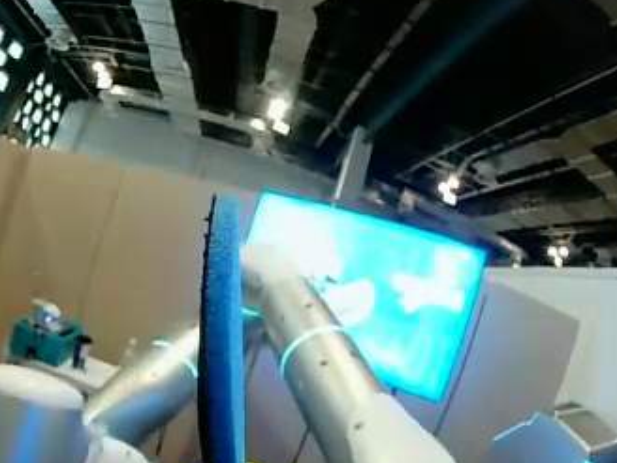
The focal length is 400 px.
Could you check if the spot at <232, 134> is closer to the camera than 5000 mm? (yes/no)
no
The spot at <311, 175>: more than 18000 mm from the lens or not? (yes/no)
no
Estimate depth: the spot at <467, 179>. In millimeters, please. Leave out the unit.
6760
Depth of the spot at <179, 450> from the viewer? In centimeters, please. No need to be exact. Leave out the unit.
204
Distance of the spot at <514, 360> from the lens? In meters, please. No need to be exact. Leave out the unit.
2.22
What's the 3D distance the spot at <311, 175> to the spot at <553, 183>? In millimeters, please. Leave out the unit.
4499
